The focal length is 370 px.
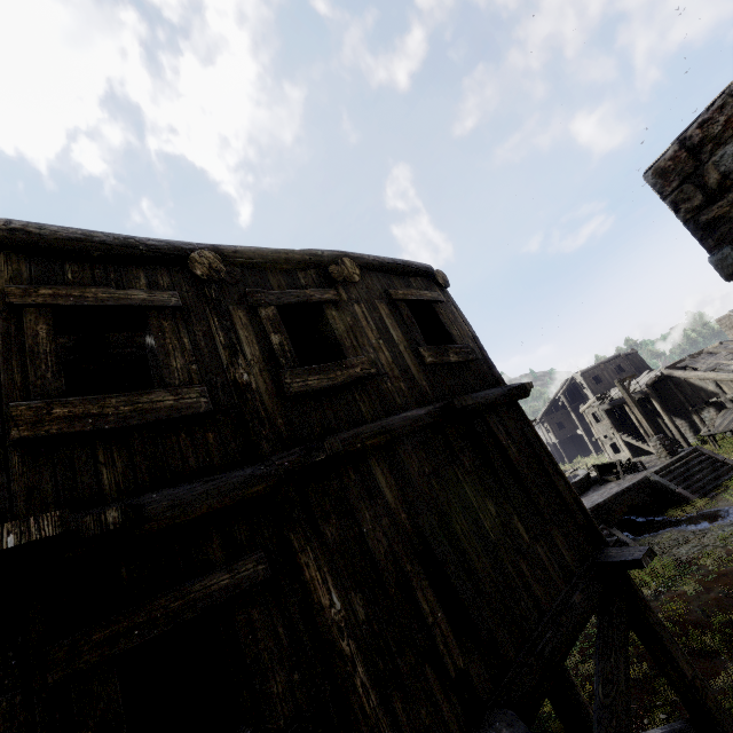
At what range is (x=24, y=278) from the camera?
326 centimetres

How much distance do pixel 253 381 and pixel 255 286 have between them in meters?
1.40

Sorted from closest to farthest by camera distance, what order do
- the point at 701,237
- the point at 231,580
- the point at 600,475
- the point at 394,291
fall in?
1. the point at 231,580
2. the point at 701,237
3. the point at 394,291
4. the point at 600,475

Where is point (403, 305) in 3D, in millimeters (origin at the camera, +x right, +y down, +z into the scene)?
(610, -1004, 6004)

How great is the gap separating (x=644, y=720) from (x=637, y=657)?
1872mm

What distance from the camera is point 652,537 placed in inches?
596

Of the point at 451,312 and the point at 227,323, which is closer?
the point at 227,323

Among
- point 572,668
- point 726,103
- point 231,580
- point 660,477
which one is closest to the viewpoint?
point 231,580

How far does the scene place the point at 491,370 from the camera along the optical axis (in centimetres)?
651

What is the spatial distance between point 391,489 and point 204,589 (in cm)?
200

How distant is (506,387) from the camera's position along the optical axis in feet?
20.7

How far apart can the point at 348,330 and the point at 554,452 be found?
163 feet

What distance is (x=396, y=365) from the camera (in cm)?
521

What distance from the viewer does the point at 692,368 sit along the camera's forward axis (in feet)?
90.9

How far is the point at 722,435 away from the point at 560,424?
23.0 meters

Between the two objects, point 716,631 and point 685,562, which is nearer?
point 716,631

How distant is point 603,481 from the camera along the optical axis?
68.5ft

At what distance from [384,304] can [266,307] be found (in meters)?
2.04

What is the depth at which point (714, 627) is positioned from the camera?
9.33 metres

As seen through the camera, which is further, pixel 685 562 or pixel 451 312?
pixel 685 562

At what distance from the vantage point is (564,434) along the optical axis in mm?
43312

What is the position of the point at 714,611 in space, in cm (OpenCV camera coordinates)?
(934, 657, 985)

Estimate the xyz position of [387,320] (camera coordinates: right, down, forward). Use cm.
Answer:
(33, -72, 565)
